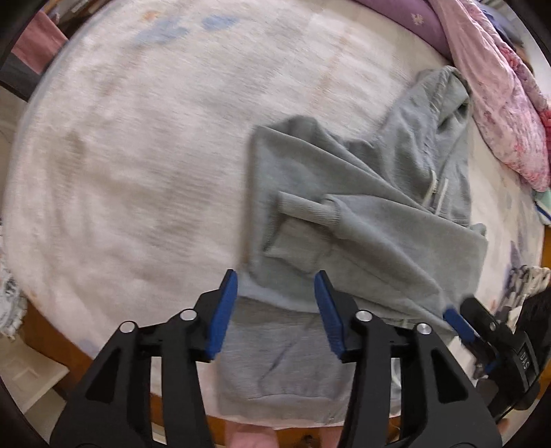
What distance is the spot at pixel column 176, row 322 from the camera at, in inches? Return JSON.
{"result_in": 3}

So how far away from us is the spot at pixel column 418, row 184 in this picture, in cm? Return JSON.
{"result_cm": 25}

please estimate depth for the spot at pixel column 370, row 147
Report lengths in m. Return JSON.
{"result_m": 0.25}

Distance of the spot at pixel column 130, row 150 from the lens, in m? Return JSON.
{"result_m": 0.22}

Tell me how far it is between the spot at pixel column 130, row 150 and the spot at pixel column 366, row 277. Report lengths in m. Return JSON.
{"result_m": 0.34}

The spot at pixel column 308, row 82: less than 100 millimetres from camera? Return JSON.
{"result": false}

